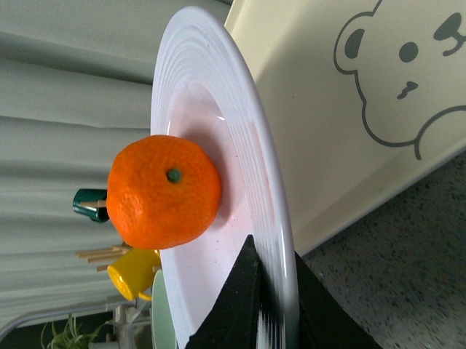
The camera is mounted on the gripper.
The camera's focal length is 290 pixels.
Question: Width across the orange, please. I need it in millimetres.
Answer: Around 59 mm

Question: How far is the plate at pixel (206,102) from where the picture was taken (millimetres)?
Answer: Around 155 mm

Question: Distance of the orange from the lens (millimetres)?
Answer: Around 140 mm

